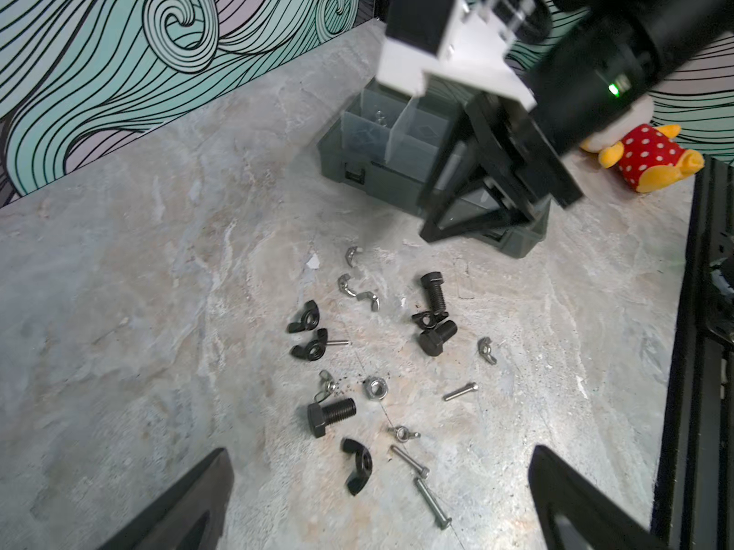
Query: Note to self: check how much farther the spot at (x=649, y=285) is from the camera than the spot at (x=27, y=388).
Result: Around 10.7 centimetres.
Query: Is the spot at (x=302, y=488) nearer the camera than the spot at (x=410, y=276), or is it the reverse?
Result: The spot at (x=302, y=488).
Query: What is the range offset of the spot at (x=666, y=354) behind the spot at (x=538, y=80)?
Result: Around 15.4 centimetres.
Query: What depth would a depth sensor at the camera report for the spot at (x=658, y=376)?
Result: Around 32.3 centimetres.
